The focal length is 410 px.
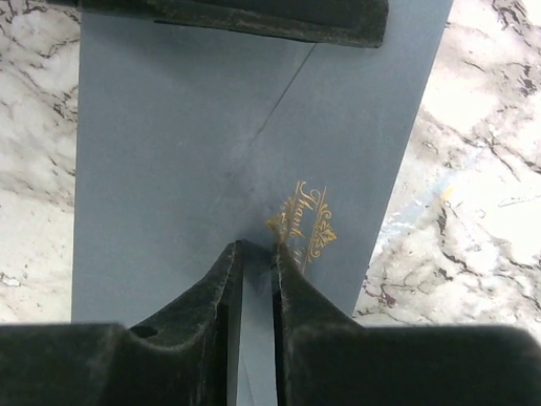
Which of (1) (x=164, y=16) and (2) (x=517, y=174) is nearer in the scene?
(1) (x=164, y=16)

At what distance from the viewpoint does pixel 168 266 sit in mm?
159

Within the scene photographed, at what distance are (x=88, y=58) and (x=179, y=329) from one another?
0.334 ft

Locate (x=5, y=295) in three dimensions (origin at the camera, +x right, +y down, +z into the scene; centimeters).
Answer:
(-11.2, 3.9, 17.4)

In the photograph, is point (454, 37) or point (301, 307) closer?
point (301, 307)

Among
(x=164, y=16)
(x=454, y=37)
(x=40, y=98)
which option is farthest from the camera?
(x=40, y=98)

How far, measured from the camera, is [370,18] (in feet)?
0.358

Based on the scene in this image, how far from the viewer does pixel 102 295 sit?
0.550 ft

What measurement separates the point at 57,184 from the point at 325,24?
11.3cm

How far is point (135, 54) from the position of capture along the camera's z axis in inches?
5.22

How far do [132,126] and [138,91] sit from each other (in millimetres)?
12

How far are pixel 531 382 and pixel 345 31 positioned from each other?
0.096m

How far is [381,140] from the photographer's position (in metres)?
0.134

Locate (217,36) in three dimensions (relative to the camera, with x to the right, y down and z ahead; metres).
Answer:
(-0.016, -0.052, 0.127)

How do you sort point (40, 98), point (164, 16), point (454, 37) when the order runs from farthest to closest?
point (40, 98), point (454, 37), point (164, 16)

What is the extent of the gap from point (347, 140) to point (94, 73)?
0.087 meters

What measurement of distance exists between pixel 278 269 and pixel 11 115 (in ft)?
0.362

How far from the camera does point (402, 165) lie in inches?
5.36

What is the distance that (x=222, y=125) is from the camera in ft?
0.450

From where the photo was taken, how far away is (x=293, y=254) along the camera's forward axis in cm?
15.1

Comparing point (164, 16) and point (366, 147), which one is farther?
point (366, 147)

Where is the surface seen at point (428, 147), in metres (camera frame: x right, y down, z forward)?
(0.052, -0.018, 0.133)

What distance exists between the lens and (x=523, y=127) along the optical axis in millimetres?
128
